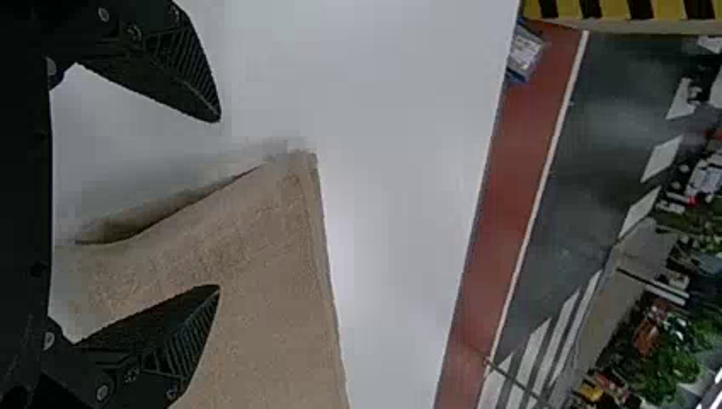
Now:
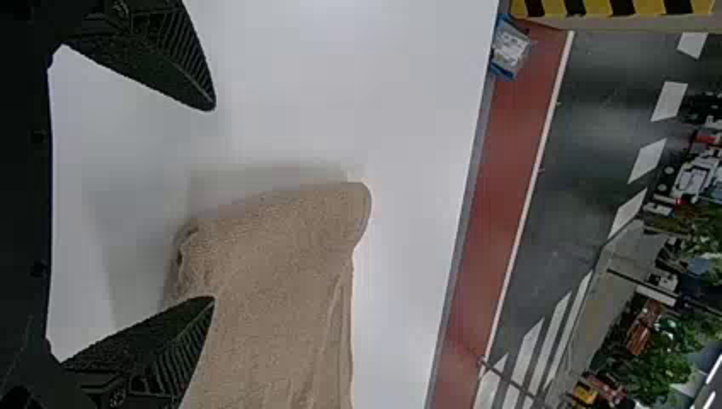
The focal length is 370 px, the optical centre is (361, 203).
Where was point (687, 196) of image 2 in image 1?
[701, 195]
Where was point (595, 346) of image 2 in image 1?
[601, 344]
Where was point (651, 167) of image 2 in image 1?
[665, 165]
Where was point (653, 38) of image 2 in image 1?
[671, 34]
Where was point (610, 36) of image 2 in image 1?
[627, 34]
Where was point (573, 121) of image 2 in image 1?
[585, 122]
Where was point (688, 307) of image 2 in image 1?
[699, 308]
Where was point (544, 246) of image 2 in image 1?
[552, 246]
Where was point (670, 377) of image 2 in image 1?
[677, 376]
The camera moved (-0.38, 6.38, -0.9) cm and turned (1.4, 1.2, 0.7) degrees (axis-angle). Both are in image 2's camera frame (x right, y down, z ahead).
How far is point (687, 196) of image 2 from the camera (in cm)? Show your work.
Same point in image 1: (701, 195)
Lens distortion: small
With the camera's turn undone = (701, 195) rotated by (-1.4, -1.2, -0.7) degrees = (687, 200)
Disparity in y = 200 - 196 = 4 px, too small to triangulate
Depth by eye ~ 778.5 cm
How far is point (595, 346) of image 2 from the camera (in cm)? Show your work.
Same point in image 1: (601, 344)
Lens distortion: small
With the camera's turn undone = (601, 344) rotated by (-1.4, -1.2, -0.7) degrees = (594, 350)
Disparity in y = 350 - 346 = 4 px, too small to triangulate
Depth by eye ~ 799.6 cm
